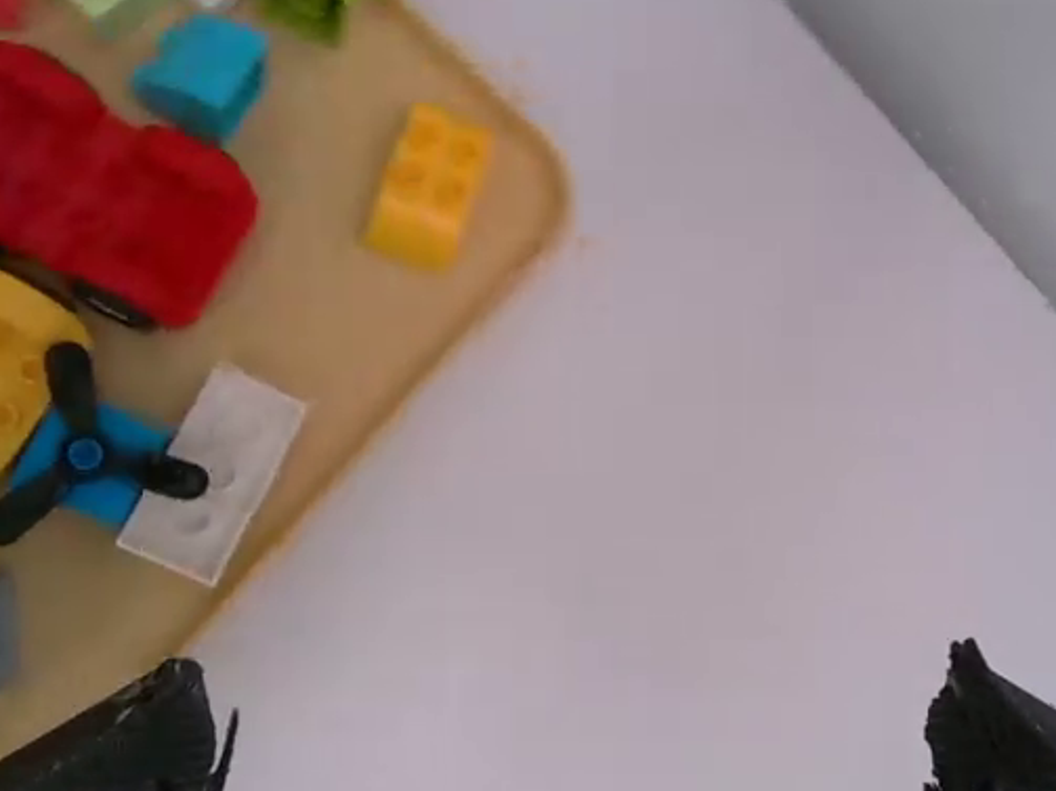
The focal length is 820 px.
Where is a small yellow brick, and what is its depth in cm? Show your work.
Position in the image: (425, 189)
Endpoints: (404, 262), (453, 115)
Size in pixels = √((453 − 404)² + (262 − 115)²) = 155 px
True size ≈ 5.7 cm
Depth = focal length × true size / size in pixels = 820 × 5.7 / 155 = 30.2 cm
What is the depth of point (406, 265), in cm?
30.3
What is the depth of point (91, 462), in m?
0.236
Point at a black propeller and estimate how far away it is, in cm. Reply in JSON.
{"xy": [85, 454], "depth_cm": 23.6}
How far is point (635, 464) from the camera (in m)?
0.328
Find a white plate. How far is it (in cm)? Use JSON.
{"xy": [227, 466], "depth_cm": 26.1}
